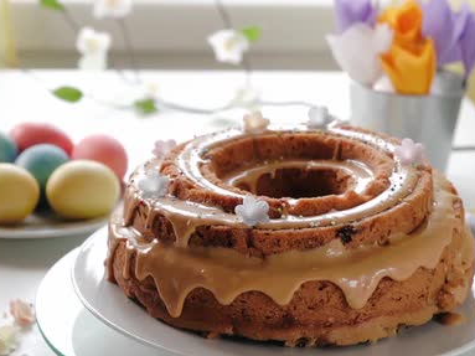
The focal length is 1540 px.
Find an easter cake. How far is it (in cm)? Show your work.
Position in the image: (292, 236)
Edges: (110, 231), (473, 241)
Apparent size = √((473 - 110)² + (241 - 231)²) = 363 px
Real size ≈ 22.7 cm
Depth = focal length · real size / apparent size = 1540 · 22.7 / 363 = 96.3 cm
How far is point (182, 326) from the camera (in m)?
0.953
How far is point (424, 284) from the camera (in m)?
0.970
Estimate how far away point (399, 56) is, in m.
1.226
